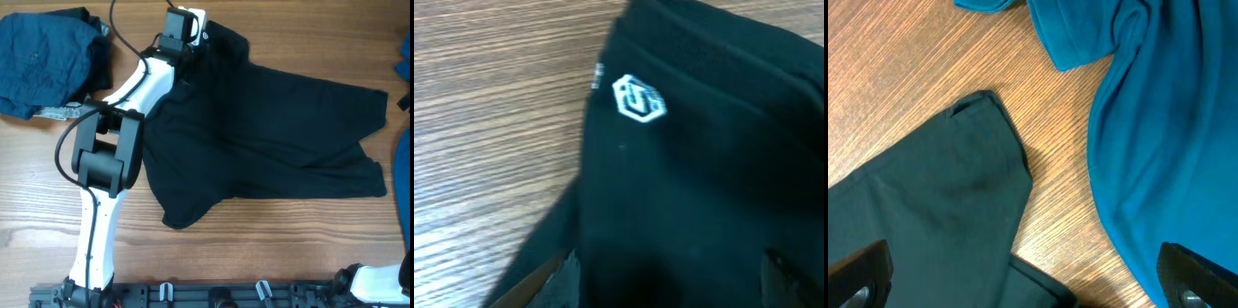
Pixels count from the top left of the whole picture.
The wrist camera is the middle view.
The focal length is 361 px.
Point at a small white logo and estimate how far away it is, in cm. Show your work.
Pixel: (639, 101)
Edges: (612, 85), (661, 116)
Span in the image = √((661 - 612)² + (116 - 85)²) = 58 px
Physical span ≈ 2.2 cm
Distance from the camera = focal length · physical span / span in the image = 361 · 2.2 / 58 = 13.7 cm
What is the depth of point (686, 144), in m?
0.14
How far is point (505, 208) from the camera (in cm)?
12.0
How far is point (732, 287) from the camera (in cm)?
12.9
